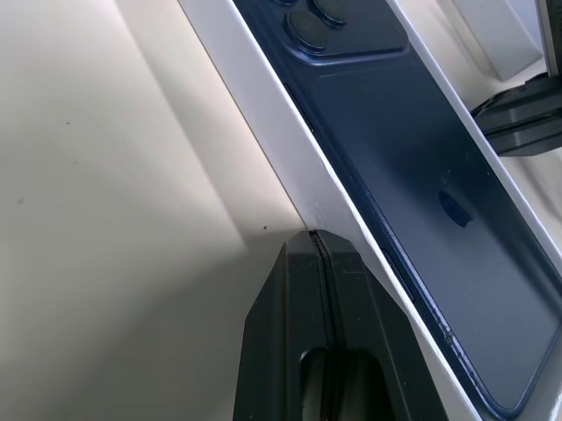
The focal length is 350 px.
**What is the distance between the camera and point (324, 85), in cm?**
about 10.7 cm

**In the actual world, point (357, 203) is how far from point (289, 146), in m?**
about 0.026 m

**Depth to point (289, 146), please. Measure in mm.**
about 101 mm

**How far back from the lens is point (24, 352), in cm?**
about 6.8 cm

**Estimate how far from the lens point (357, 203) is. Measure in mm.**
about 96 mm

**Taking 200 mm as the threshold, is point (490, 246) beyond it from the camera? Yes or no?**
no

